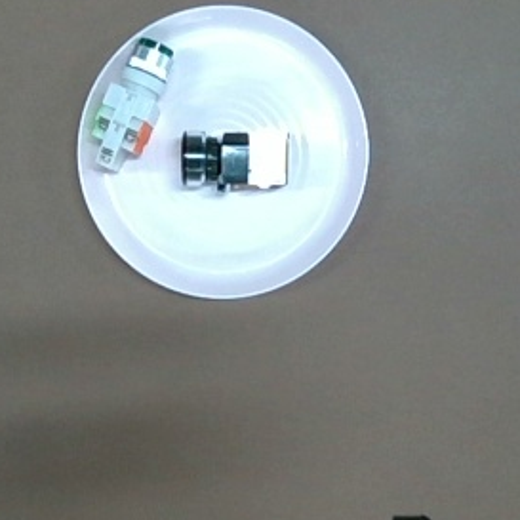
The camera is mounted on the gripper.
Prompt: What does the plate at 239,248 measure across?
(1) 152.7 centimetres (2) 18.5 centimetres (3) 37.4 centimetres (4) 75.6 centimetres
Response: 2

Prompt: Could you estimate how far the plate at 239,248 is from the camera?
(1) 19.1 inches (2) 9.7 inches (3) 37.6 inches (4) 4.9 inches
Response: 1

